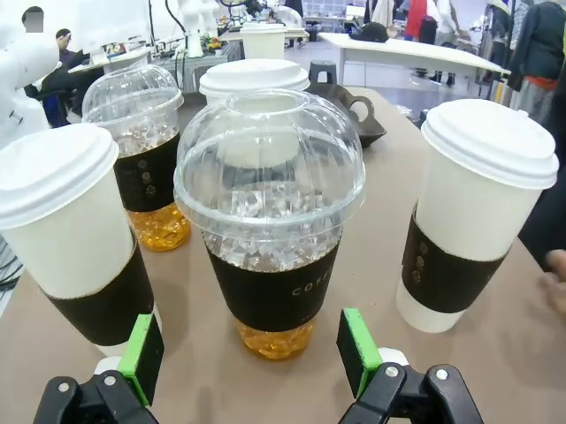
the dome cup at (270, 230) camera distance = 11.8 centimeters.
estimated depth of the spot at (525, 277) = 26.8 centimeters.
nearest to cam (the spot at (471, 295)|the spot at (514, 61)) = The spot at (471, 295).
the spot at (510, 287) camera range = 26.1 centimeters.
